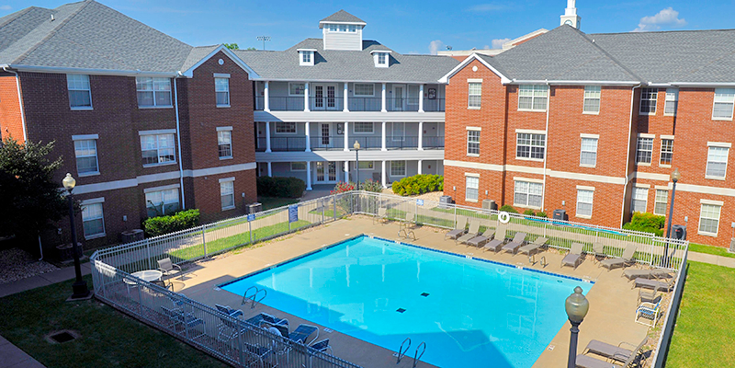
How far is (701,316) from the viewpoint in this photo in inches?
622

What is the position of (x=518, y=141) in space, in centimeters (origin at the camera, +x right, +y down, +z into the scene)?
(918, -260, 2906)

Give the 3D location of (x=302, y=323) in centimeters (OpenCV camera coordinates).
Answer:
(-213, 458, 1573)

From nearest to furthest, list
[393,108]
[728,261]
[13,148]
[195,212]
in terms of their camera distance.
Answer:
1. [13,148]
2. [728,261]
3. [195,212]
4. [393,108]

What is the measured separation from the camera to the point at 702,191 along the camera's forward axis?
24078mm

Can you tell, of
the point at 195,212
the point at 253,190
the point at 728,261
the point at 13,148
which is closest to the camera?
the point at 13,148

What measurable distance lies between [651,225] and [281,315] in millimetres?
19573

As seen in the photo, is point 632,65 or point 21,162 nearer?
point 21,162

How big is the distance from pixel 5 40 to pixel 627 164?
31.7 metres

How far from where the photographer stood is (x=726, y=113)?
2328 cm

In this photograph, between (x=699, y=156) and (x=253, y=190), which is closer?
(x=699, y=156)

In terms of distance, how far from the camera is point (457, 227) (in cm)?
2547

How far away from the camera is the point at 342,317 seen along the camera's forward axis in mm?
16625

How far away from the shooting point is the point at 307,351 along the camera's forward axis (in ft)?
36.1

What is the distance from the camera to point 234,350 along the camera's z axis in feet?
42.2

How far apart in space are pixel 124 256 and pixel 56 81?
27.8 ft

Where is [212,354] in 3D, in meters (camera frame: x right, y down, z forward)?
(-4.24, 4.66, 13.09)

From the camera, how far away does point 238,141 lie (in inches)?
1133

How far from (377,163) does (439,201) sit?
10049mm

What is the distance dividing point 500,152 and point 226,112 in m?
16.5

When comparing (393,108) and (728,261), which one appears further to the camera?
(393,108)

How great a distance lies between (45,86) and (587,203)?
27.4 meters

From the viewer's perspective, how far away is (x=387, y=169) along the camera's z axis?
41.2 metres
